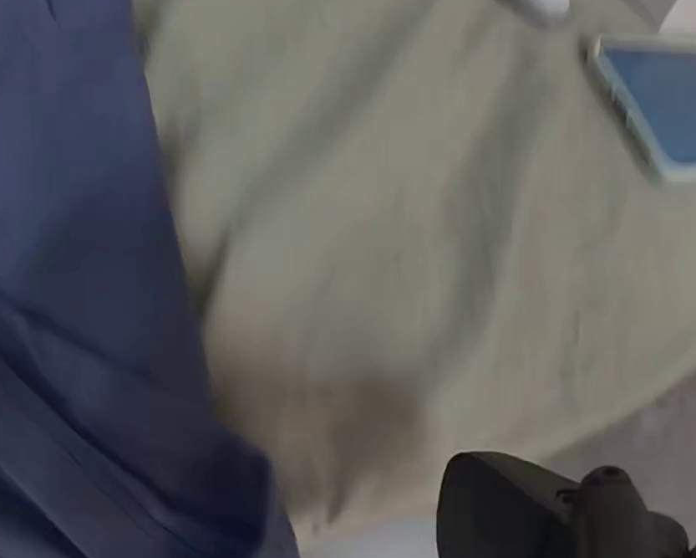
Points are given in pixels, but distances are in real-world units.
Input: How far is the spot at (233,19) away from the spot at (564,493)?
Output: 0.179 m
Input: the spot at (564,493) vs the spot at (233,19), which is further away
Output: the spot at (233,19)
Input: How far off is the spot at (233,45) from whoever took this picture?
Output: 0.153 m
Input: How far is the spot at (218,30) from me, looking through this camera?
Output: 0.154 m
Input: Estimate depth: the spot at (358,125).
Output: 0.146 m
